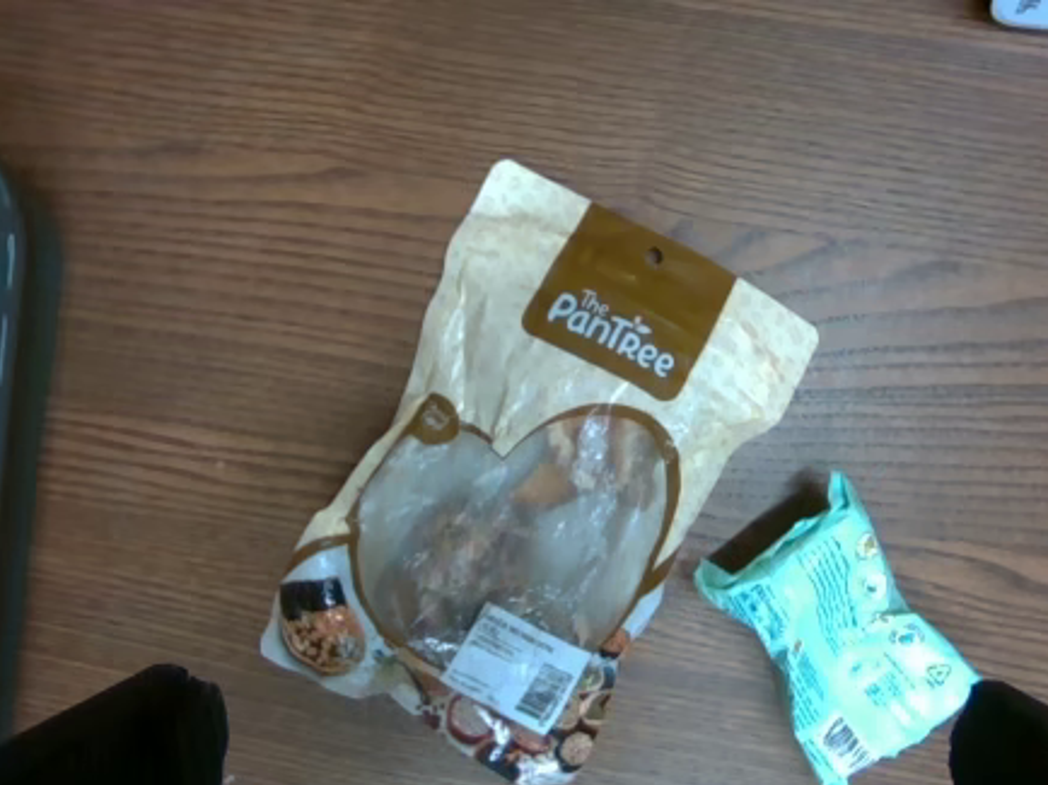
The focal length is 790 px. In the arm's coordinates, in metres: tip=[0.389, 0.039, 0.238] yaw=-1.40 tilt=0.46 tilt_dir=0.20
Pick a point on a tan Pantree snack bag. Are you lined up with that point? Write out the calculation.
Tan Pantree snack bag: pixel (612, 361)
Going straight down, the gripper lands at: (585, 522)
Error right in the picture ≈ 0.010 m
Error up in the picture ≈ 0.063 m
Picture right, in the arm's axes = (cos(yaw), sin(yaw)) = (cos(-1.40), sin(-1.40)) = (0.170, -0.985)
Picture up, in the arm's axes = (-sin(yaw), cos(yaw)) = (0.985, 0.170)
Move = error right · picture right + error up · picture up = 0.010 · (0.170, -0.985) + 0.063 · (0.985, 0.170) = (0.064, 0.001) m
Target = tip + move = (0.389, 0.039) + (0.064, 0.001) = (0.453, 0.040) m
Length of the move = √(0.064² + 0.001²) = 0.064 m
Lined up (within 0.02 m)? 0.064 ≥ 0.02, so no
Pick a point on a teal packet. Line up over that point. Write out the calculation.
Teal packet: pixel (880, 677)
Going straight down, the gripper lands at: (585, 522)
Error right in the picture ≈ 0.118 m
Error up in the picture ≈ -0.061 m
Picture right, in the arm's axes = (cos(yaw), sin(yaw)) = (cos(-1.40), sin(-1.40)) = (0.170, -0.985)
Picture up, in the arm's axes = (-sin(yaw), cos(yaw)) = (0.985, 0.170)
Move = error right · picture right + error up · picture up = 0.118 · (0.170, -0.985) + (-0.061) · (0.985, 0.170) = (-0.040, -0.127) m
Target = tip + move = (0.389, 0.039) + (-0.040, -0.127) = (0.349, -0.088) m
Length of the move = √((-0.040)² + (-0.127)²) = 0.133 m
Lined up to begin with (within 0.02 m)? 0.133 ≥ 0.02, so no
